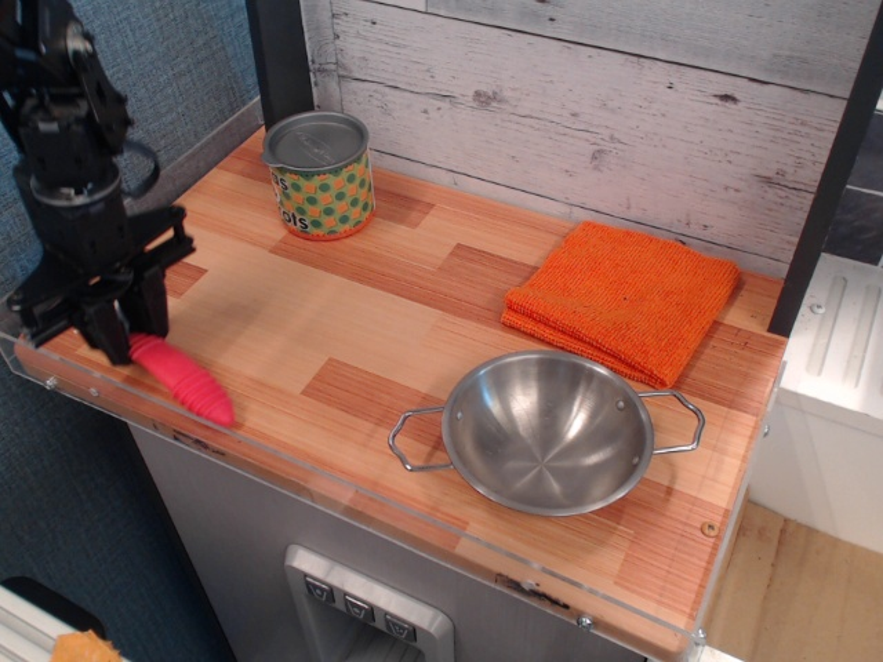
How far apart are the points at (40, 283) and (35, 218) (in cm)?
3.6
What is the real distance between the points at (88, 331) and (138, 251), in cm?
4.9
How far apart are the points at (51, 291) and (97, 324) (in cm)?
3.1
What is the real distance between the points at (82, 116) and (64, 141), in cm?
1.4
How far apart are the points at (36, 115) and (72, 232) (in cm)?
5.6
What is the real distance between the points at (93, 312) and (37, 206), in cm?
5.7
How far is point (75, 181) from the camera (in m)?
0.386
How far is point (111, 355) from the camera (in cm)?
44.7
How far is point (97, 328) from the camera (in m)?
0.429
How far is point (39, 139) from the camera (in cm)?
37.0
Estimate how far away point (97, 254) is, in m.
0.412
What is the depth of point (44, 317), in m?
0.418
